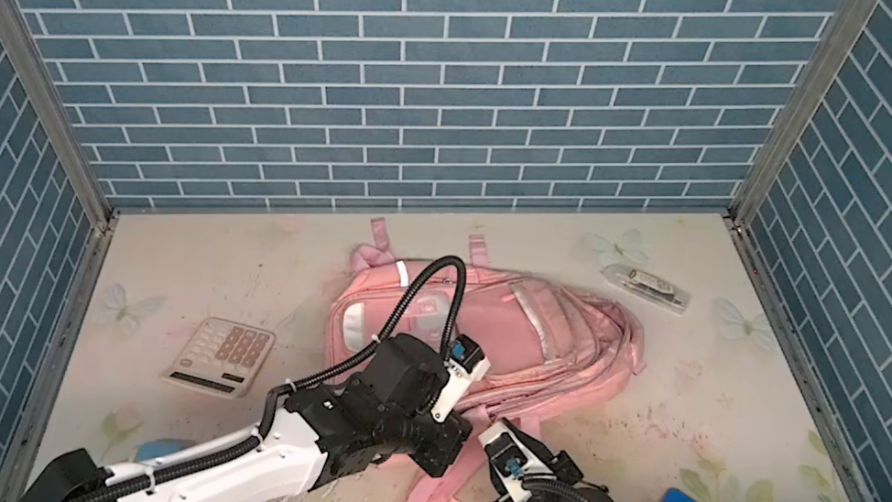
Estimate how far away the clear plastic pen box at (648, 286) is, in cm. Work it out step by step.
Opposite edges: (610, 266), (687, 305)
Physical size ≈ 13.6 cm
Apparent size = √((687 - 610)² + (305 - 266)²) = 86 px
Focal length ≈ 670 px
Distance from the camera = focal length · physical size / apparent size = 670 · 13.6 / 86 = 106.0 cm
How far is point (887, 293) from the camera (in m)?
0.914
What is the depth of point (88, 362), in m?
1.031
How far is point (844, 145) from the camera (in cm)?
100.1
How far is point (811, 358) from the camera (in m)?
1.092
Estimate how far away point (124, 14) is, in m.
0.975
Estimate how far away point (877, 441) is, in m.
0.943
